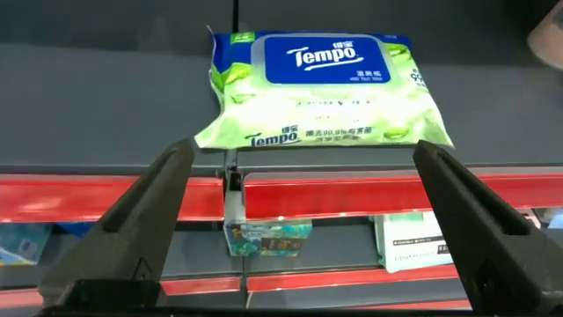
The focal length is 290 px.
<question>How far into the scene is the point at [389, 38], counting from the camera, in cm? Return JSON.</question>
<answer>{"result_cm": 26}</answer>
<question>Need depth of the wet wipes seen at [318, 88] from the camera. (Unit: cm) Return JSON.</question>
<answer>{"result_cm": 21}</answer>
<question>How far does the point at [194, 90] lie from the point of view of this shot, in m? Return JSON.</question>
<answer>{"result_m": 0.27}</answer>
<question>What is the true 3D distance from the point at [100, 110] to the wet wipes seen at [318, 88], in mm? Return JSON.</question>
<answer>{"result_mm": 185}</answer>
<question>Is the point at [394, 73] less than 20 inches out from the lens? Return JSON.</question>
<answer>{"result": true}</answer>
